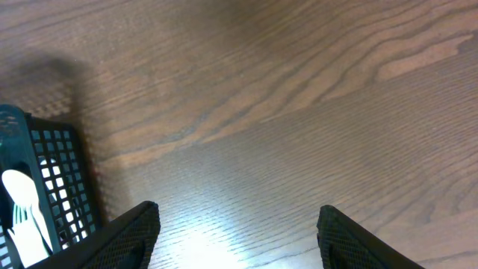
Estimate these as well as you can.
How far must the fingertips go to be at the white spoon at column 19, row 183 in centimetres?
32.0cm
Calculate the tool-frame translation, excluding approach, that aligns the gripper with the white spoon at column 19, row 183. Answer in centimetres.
left 25.8cm, then down 10.0cm
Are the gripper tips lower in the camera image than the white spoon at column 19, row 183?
yes
